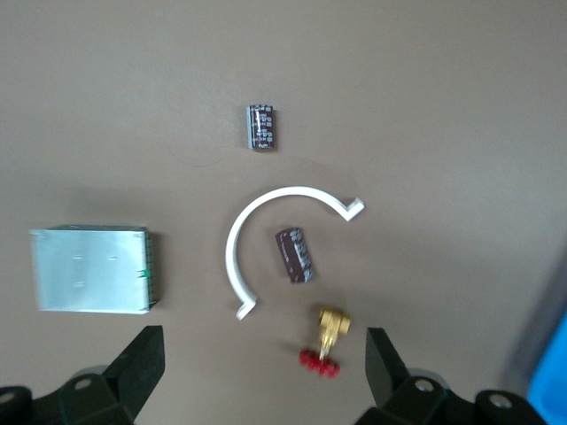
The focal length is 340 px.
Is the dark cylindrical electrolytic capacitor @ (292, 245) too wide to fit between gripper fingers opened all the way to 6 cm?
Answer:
Nope
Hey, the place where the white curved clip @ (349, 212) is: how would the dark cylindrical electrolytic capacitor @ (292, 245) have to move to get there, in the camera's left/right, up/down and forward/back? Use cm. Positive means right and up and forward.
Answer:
[+6, +4, -1]
